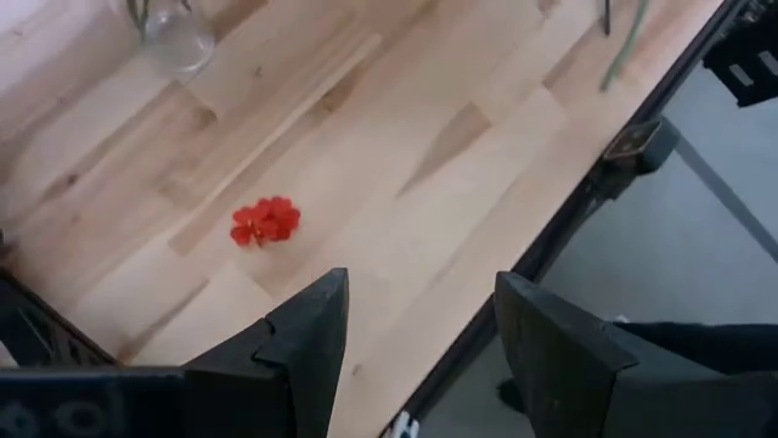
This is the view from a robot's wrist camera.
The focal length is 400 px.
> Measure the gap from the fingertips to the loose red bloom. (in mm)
roughly 228 millimetres
